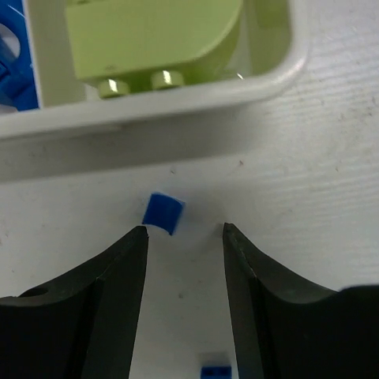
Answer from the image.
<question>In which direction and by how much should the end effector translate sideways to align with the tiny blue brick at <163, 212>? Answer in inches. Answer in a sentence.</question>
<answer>The lateral shift required before the jaws line up with the tiny blue brick at <163, 212> is 0.4 in left.</answer>
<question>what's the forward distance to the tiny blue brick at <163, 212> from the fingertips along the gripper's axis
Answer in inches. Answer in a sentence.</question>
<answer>In the pointing direction, the distance still to close between the jaws and the tiny blue brick at <163, 212> is 0.4 in.</answer>
